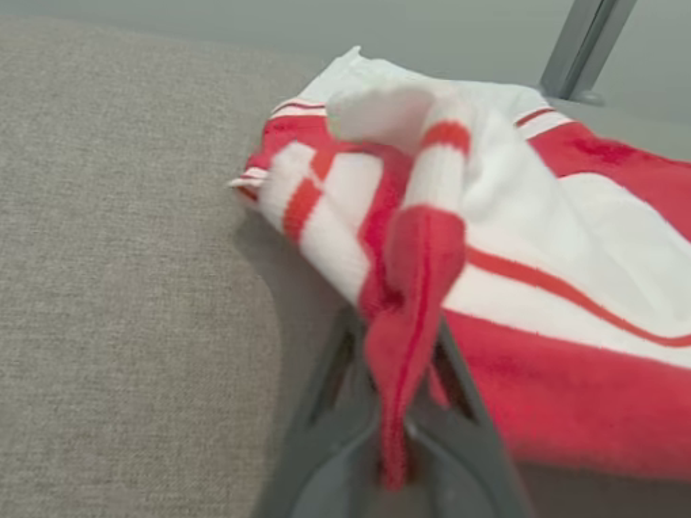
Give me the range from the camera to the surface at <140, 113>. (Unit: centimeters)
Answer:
The z-distance from the camera to the surface at <140, 113> is 31.0cm.
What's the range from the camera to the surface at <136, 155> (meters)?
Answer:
Measured from the camera, the surface at <136, 155> is 0.283m away.
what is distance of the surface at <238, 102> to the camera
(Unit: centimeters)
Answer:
The z-distance from the camera to the surface at <238, 102> is 33.1cm.
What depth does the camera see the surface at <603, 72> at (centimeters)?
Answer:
The camera is separated from the surface at <603, 72> by 69.6cm.
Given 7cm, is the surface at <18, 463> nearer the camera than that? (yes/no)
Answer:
no
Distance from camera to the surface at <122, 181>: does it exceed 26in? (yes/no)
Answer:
no
